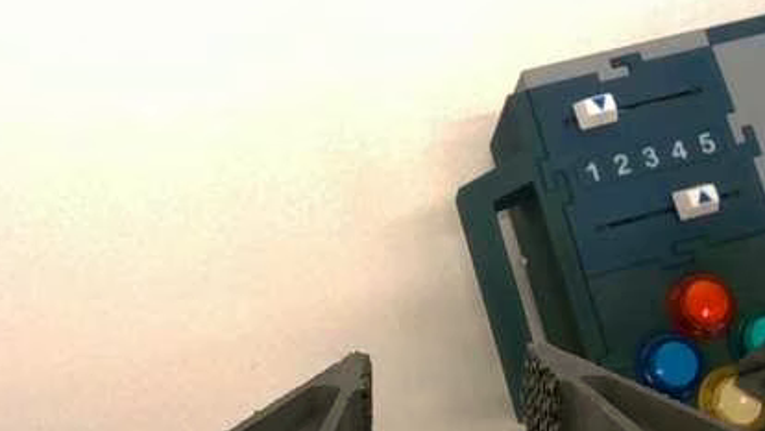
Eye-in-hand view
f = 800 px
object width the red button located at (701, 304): 1.1 inches
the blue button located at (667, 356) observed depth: 14.3 inches
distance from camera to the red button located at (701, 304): 14.5 inches
